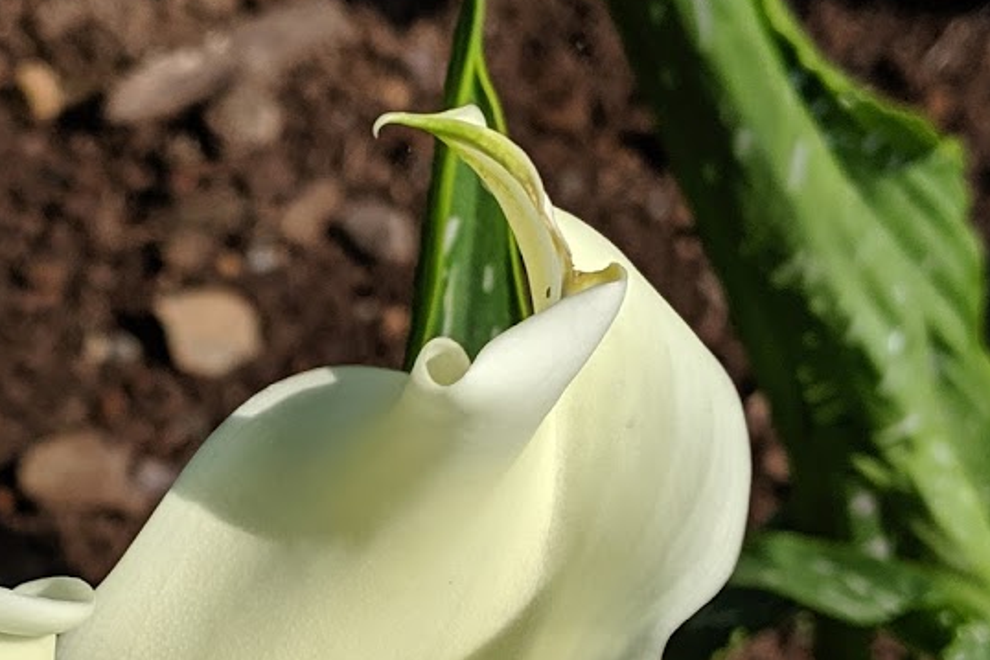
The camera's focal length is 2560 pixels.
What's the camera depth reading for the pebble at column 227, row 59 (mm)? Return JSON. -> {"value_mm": 493}
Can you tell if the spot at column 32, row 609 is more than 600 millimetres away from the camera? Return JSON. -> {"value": false}
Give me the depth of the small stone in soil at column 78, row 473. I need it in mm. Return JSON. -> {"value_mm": 451}
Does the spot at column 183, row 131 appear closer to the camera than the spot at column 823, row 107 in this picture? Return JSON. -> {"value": false}
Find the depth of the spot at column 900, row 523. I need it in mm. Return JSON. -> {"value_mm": 330}
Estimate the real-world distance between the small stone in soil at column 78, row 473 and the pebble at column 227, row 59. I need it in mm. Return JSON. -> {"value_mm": 97}
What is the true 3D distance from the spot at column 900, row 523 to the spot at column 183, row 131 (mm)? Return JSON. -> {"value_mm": 204}
